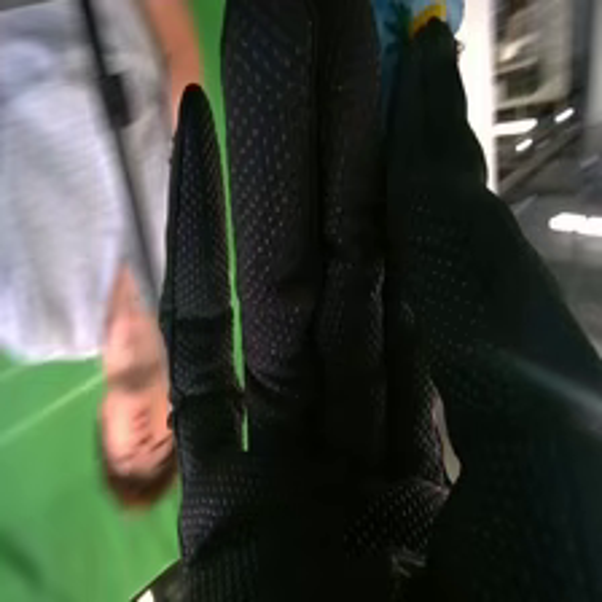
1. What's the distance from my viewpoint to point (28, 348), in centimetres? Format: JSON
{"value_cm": 56.7}
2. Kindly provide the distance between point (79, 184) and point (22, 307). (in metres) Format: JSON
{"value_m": 0.165}
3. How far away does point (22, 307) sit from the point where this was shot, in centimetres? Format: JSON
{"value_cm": 55.4}
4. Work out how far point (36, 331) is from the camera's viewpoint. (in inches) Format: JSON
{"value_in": 22.4}
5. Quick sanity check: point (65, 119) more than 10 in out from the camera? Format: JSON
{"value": true}
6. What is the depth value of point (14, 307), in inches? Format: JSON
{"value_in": 21.7}
